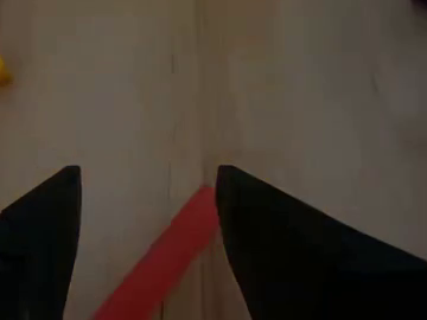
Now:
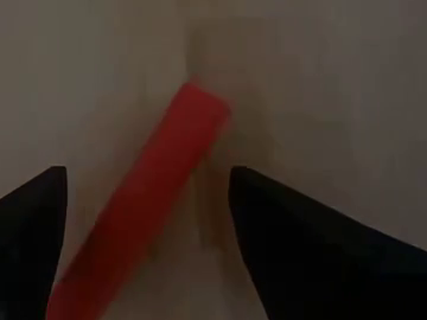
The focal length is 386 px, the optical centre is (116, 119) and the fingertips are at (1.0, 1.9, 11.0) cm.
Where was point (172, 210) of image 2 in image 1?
[178, 283]
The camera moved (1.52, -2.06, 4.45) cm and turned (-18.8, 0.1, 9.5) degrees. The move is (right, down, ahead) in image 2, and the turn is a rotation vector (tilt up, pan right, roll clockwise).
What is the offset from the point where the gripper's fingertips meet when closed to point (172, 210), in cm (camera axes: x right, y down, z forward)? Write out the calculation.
In image 1: (178, 283)
Lens distortion: small
Corrected for the turn = (178, 283) rotated by (18.8, -0.1, -9.5) degrees = (187, 137)
Disparity in y = 137 − 210 = -73 px
Pixels from centre = 137 − 119 = 18 px
Depth = (focal length × move down − pixels from centre × move ahead) / disparity = (386 × (-2.06) − 18 × 4.45) / (-73) = (-795.16 − 80.1) / (-73) = -875.26 / (-73) = 12.0 cm
Right of the camera = (x − centre x) × depth / focal length = (172 − 116) × 12.0 / 386 = 1.7 cm
Down from the camera = (y − centre y) × depth / focal length = (210 − 119) × 12.0 / 386 = 2.8 cm
Offset = (right, down, depth) − fingertips = (1.7, 2.8, 12.0) − (1.0, 1.9, 11.0) = (0.7, 0.9, 1.0) cm
Between the fingers? maybe
